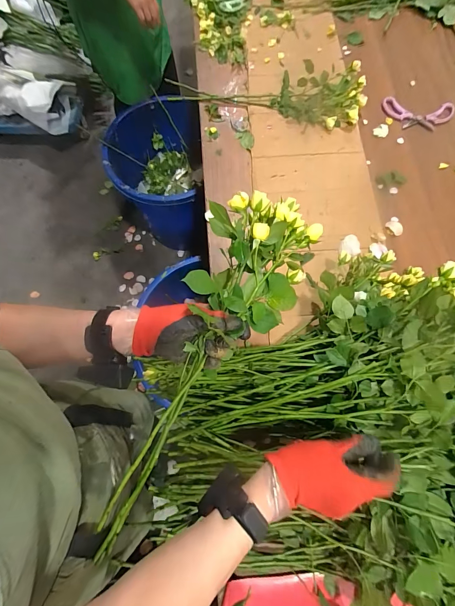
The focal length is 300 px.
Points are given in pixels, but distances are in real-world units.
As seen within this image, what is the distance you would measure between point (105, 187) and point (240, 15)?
105.2cm

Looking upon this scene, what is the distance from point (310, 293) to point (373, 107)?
0.60m

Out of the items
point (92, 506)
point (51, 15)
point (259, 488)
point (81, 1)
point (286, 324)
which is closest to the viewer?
point (259, 488)

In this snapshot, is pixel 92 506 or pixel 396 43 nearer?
pixel 92 506

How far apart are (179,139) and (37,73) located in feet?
2.80

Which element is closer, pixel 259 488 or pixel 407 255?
pixel 259 488

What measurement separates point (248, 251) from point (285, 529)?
1.638ft

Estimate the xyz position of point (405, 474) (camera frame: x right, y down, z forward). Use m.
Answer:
(0.255, 0.245, 0.430)

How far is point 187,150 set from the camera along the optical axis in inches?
53.43

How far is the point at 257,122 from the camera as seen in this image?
0.86 m

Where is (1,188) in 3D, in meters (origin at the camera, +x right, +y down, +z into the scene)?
(-1.308, -0.665, 1.733)

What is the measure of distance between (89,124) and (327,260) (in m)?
1.91

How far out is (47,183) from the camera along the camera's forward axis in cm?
173.4

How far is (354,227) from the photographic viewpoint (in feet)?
2.40

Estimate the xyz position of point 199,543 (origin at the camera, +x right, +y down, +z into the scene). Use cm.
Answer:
(-3.0, 25.5, 31.8)

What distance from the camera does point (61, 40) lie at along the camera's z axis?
1419mm

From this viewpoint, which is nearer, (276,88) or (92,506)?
(92,506)

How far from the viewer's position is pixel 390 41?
3.009 ft

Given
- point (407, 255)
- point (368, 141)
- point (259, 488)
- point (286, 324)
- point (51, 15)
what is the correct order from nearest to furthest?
1. point (259, 488)
2. point (286, 324)
3. point (407, 255)
4. point (368, 141)
5. point (51, 15)

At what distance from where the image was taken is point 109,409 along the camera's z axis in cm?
52.9

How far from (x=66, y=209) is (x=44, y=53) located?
28.85 inches

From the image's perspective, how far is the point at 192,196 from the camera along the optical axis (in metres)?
1.07

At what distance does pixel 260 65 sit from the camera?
2.992ft
